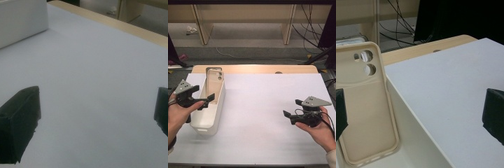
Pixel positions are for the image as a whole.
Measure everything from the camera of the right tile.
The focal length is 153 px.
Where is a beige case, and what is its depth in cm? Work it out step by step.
Location: (360, 105)
Endpoints: (344, 42), (374, 159)
Size in pixels = √((374 − 344)² + (159 − 42)²) = 121 px
Real size ≈ 17.9 cm
Depth = focal length × real size ÷ size in pixels = 153 × 17.9 ÷ 121 = 22.6 cm
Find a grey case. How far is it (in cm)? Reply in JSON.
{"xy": [338, 43], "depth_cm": 21.7}
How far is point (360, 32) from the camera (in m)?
2.130
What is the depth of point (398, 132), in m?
0.245
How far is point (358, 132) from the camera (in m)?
0.222
